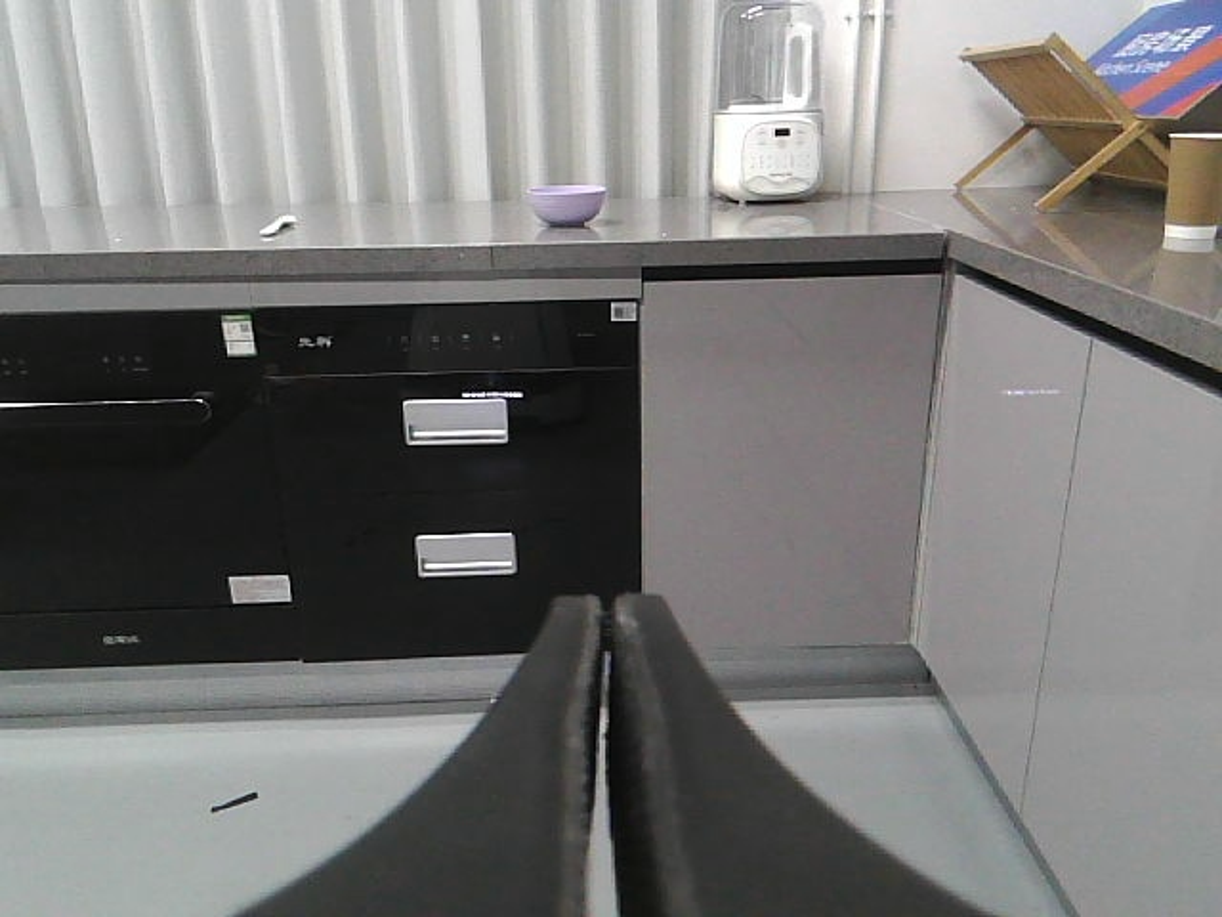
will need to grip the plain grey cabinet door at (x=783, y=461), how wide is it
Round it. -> 0.4 m.
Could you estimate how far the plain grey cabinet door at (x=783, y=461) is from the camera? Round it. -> 1.5 m.
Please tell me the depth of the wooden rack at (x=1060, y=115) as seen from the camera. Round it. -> 1.7 m.
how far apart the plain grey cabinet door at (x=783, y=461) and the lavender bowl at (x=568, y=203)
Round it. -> 0.5 m.
